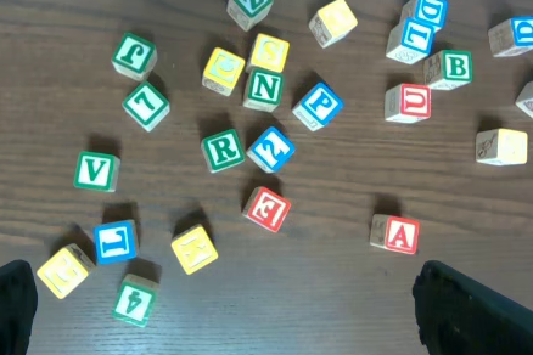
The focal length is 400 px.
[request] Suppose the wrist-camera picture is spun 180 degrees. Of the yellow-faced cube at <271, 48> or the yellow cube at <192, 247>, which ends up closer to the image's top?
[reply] the yellow cube
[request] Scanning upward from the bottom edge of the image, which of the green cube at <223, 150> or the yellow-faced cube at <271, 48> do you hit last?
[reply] the yellow-faced cube
